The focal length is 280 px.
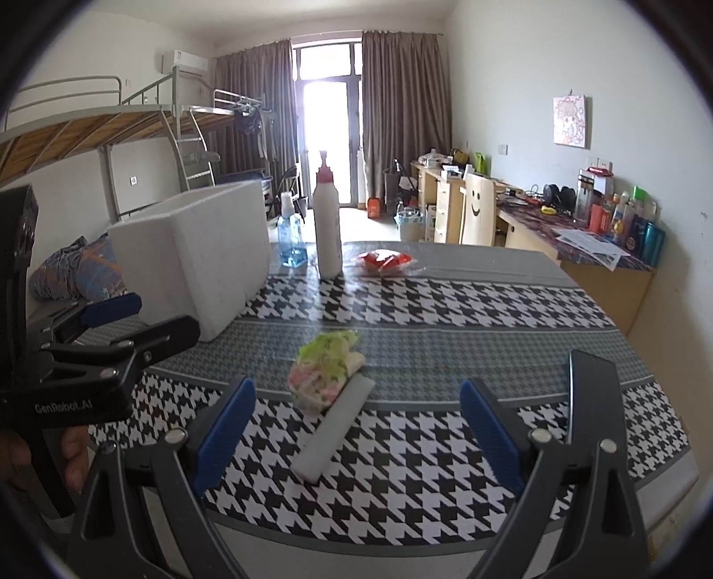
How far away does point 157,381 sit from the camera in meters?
0.237

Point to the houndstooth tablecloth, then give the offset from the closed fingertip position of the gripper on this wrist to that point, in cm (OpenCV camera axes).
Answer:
[446, 312], offset (11.3, -2.5, 20.9)

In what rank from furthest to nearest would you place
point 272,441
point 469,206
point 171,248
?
point 469,206 → point 171,248 → point 272,441

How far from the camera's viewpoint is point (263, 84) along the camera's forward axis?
271.0 cm

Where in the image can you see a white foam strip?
(334,434)

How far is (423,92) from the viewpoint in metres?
2.763

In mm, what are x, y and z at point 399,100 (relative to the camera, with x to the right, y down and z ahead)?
(561, -2692, 2862)

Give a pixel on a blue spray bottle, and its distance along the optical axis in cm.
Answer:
(291, 241), 44.8 cm

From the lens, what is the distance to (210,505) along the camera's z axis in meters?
0.137

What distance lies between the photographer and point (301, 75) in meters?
2.803

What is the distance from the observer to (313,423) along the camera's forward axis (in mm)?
209

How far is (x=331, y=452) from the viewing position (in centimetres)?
17.9

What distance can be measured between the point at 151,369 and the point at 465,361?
1.179ft

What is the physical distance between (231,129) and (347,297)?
4123 mm

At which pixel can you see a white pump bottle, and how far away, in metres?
(328,227), 0.382 metres

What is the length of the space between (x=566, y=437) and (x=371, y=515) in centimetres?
17.4

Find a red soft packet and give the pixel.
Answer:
[386,262]

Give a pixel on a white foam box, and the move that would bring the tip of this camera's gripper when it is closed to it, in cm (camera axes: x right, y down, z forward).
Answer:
(201, 254), offset (-17.0, -8.9, 12.9)

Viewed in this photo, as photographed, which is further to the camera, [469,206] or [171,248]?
[469,206]

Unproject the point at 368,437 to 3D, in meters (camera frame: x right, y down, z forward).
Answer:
(0.009, 0.106, 0.197)

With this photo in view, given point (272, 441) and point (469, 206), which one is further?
point (469, 206)

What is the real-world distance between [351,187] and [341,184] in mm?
158

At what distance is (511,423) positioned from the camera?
71 millimetres
